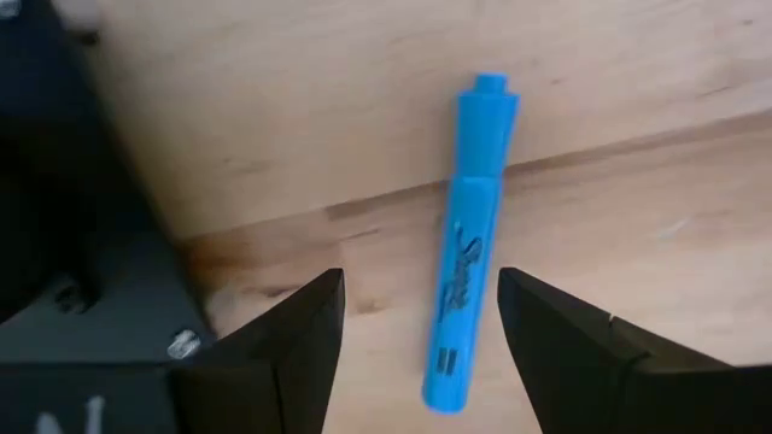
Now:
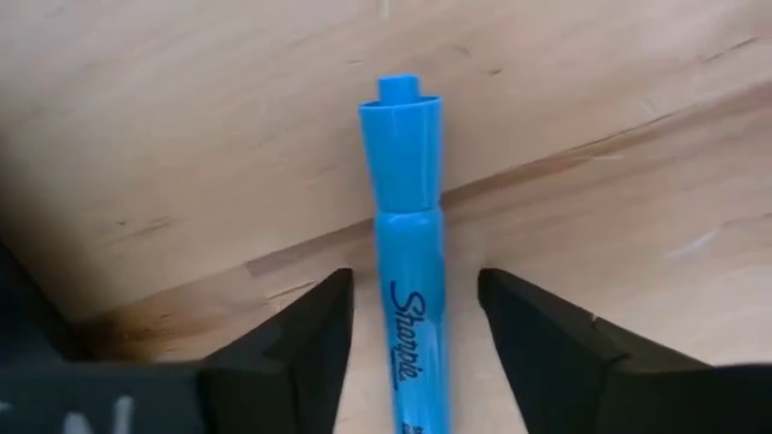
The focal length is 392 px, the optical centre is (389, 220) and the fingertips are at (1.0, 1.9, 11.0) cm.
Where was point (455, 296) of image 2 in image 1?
[498, 250]
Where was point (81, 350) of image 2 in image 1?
[182, 264]
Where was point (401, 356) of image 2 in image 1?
[453, 289]
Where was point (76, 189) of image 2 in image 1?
[195, 128]
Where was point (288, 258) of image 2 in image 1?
[363, 207]
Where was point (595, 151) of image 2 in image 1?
[611, 151]
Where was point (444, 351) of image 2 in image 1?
[484, 290]
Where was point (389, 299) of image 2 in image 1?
[453, 243]
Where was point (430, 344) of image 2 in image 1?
[479, 278]
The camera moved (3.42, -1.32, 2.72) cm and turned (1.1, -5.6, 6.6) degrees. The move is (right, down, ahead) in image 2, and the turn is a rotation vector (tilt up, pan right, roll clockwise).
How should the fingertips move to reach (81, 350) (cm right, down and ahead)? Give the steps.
In image 1: (182, 264)
Lens distortion: small
Corrected for the turn = (182, 264) rotated by (-1.1, 5.6, -6.6) degrees = (235, 290)
Parallax in x = 235 - 81 = 154 px
Pixels from centre = 235 - 389 = -154 px
Depth = (focal length * move right - pixels from centre * move ahead) / parallax = (392 * 3.42 - (-154) * 2.72) / 154 = (1340.64 - (-418.88)) / 154 = 1759.52 / 154 = 11.4 cm
Right of the camera = (x - centre x) * depth / focal length = (81 - 389) * 11.4 / 392 = -9.0 cm
Down from the camera = (y - centre y) * depth / focal length = (350 - 220) * 11.4 / 392 = 3.8 cm
Offset = (right, down, depth) - fingertips = (-9.0, 3.8, 11.4) - (1.0, 1.9, 11.0) = (-10.0, 1.9, 0.4) cm
If I closed now, would that point be between the fingertips? no
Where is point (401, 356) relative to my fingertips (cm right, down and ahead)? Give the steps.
In image 1: (453, 289)
Lens distortion: small
Corrected for the turn = (453, 289) rotated by (-1.1, 5.6, -6.6) degrees = (502, 288)
Parallax in x = 502 - 401 = 101 px
Pixels from centre = 502 - 389 = 113 px
Depth = (focal length * move right - pixels from centre * move ahead) / parallax = (392 * 3.42 - 113 * 2.72) / 101 = (1340.64 - 307.36) / 101 = 1033.28 / 101 = 10.2 cm
Right of the camera = (x - centre x) * depth / focal length = (401 - 389) * 10.2 / 392 = 0.3 cm
Down from the camera = (y - centre y) * depth / focal length = (356 - 220) * 10.2 / 392 = 3.5 cm
Offset = (right, down, depth) - fingertips = (0.3, 3.5, 10.2) - (1.0, 1.9, 11.0) = (-0.7, 1.6, -0.8) cm
If I closed now, would that point be between the fingertips? maybe
